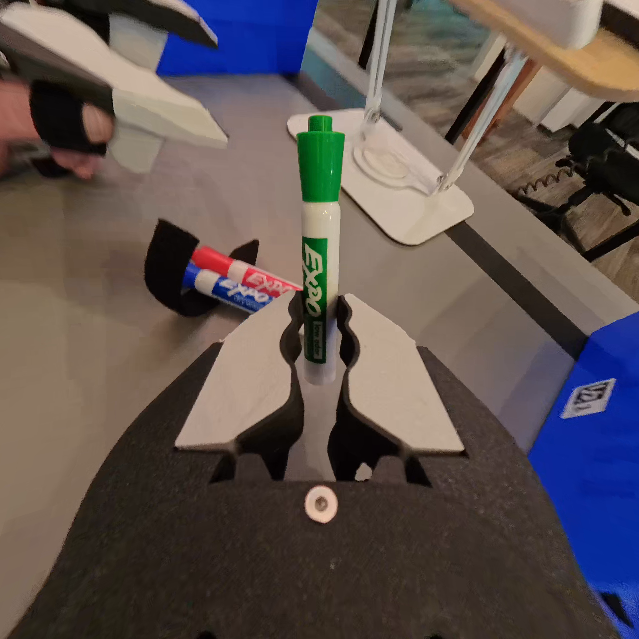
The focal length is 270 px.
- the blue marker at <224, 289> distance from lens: 18.2 centimeters
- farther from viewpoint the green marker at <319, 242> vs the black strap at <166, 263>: the black strap
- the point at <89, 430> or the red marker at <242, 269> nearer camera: the point at <89, 430>
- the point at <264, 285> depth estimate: 19.4 centimeters
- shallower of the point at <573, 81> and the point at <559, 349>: the point at <573, 81>
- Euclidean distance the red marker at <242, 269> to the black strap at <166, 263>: 6.3 centimeters
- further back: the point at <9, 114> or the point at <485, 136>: the point at <485, 136>
